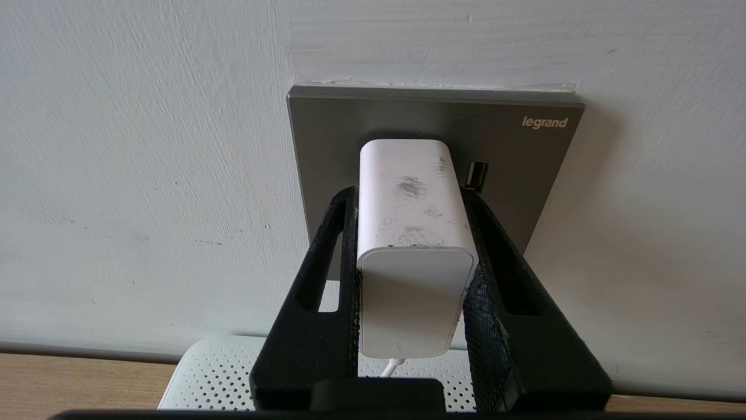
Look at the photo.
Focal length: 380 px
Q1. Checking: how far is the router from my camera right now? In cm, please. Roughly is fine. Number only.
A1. 20

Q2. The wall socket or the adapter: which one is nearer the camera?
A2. adapter

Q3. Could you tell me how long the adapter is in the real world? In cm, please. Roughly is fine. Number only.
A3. 7

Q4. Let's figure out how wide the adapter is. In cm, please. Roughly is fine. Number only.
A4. 3

